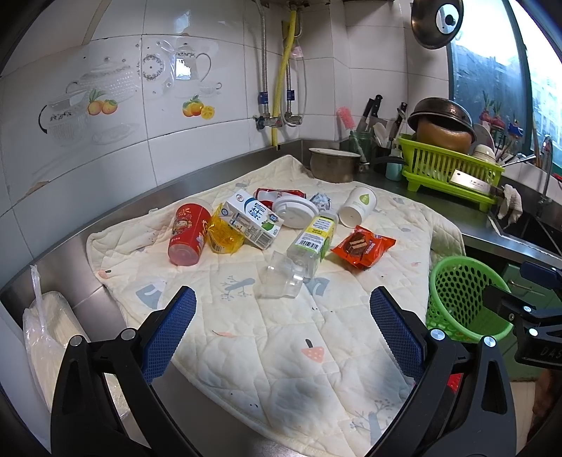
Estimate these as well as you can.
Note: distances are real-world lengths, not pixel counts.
How much is the distance from point column 298, row 341 to point column 226, row 311? Tell me briefly.
About 105 millimetres.
Please determine how far apart point column 275, row 139 and point column 106, row 294 are. Tell me briefly.
~682 millimetres
From the camera, how far is point column 298, row 341? Tell me briefly.
The depth is 233 millimetres.
Not the pixel distance, the real one: how far is point column 143, row 103 from point column 459, row 185? Tell me briefly.
I get 903 millimetres.
Where along the depth axis is point column 226, row 311, counting from the camera? Tell me briefly.
It's 273 millimetres away.
Range to point column 106, row 294? Tell me briefly.
It's 283 millimetres away.
distance camera point column 459, row 185
Tell me briefly.
532 millimetres.
Camera-to-point column 222, row 368 range? Tell me briefly.
Depth: 197 millimetres.
